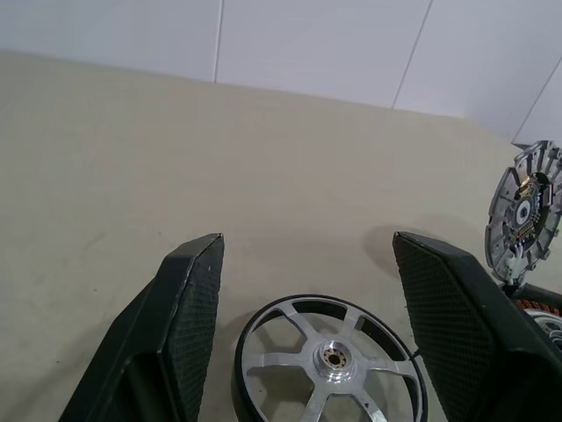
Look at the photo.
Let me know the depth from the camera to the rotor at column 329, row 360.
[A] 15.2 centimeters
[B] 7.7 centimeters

A

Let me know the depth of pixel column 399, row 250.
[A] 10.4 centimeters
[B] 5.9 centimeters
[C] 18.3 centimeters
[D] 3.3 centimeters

A

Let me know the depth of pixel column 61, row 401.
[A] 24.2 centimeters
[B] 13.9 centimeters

B

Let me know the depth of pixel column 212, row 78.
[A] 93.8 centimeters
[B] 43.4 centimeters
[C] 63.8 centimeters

C

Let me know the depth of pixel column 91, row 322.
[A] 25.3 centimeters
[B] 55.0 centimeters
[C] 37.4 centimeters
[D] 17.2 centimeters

D

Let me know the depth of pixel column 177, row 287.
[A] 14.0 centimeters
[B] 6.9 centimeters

B

